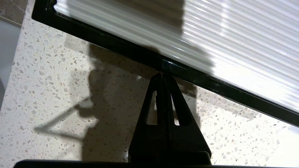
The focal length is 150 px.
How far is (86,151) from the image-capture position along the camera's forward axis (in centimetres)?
17.9

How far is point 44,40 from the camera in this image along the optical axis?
15.3 cm

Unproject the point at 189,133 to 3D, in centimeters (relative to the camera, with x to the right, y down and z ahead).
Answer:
(2.1, 2.5, 7.9)

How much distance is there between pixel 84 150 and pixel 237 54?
0.184 m

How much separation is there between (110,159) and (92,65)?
11.2cm

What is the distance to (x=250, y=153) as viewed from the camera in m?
0.185

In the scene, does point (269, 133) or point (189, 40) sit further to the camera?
point (269, 133)

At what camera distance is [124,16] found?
0.087 m

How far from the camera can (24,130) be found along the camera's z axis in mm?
172

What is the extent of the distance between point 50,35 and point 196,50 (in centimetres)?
14.5

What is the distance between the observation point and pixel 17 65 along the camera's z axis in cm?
15.7

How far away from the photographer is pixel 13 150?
0.177m

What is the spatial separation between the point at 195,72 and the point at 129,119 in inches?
4.07

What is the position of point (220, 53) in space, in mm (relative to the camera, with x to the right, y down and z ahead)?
(44, -20, 93)

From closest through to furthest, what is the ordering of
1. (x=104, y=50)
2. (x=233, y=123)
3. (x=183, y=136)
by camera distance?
(x=183, y=136)
(x=104, y=50)
(x=233, y=123)

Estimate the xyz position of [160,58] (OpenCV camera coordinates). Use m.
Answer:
(0.007, -0.017, 0.093)

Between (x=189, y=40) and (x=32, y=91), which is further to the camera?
(x=32, y=91)

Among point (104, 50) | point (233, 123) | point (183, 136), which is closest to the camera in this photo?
point (183, 136)

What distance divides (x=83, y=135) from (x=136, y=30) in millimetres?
142

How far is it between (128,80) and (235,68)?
10.3 centimetres

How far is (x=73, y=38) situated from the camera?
15.3 cm

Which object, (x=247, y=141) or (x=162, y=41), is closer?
(x=162, y=41)

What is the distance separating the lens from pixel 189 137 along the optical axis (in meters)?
0.076
